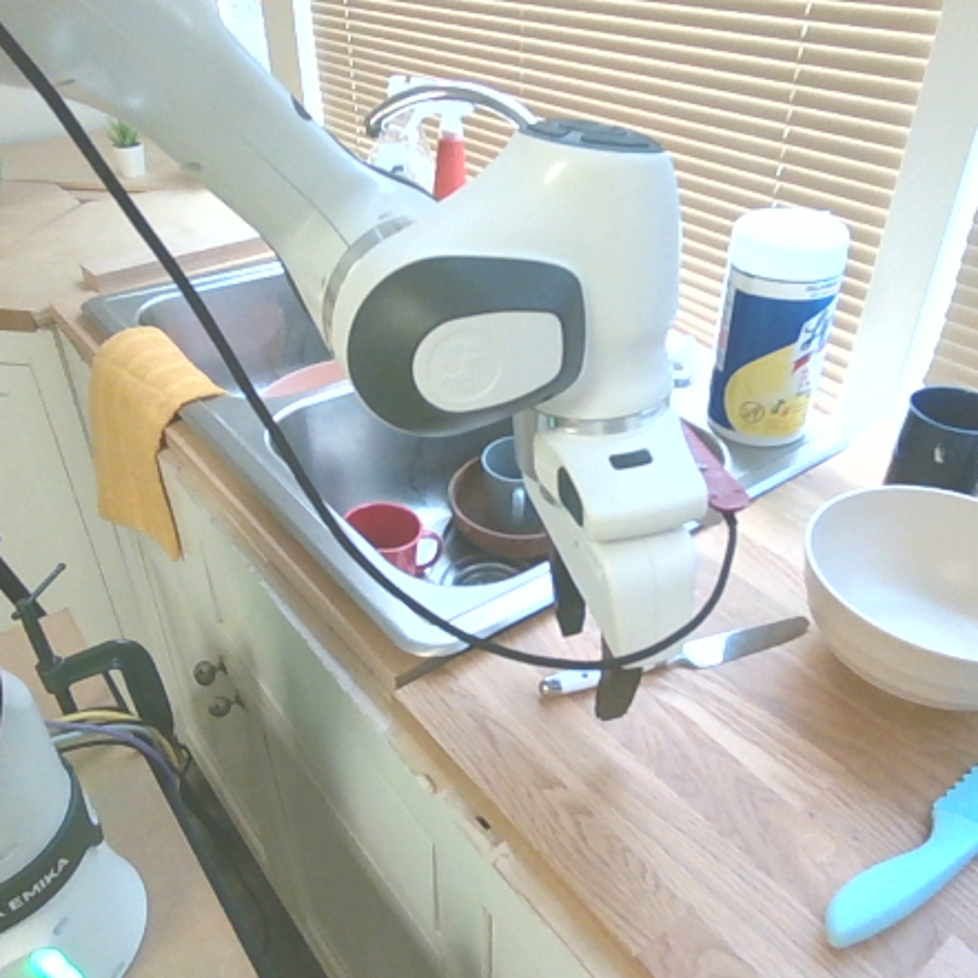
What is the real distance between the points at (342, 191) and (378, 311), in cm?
11.4
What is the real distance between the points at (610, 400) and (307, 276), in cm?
16.8
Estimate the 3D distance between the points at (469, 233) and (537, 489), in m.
0.231
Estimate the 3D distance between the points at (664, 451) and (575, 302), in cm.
9.9
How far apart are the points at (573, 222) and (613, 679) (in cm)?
27.2
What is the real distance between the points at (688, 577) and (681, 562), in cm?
1.0
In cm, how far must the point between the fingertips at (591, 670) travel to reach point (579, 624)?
4.1
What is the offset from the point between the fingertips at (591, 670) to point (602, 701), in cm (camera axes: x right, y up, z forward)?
0.0, -0.9, -5.7
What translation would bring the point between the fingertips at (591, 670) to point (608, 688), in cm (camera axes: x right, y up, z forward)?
0.3, 0.1, -6.6
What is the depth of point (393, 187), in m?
0.454
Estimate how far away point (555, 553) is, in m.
0.593
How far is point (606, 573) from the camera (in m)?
0.434
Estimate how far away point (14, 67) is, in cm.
29.3
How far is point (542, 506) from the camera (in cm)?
57.4
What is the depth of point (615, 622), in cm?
44.5
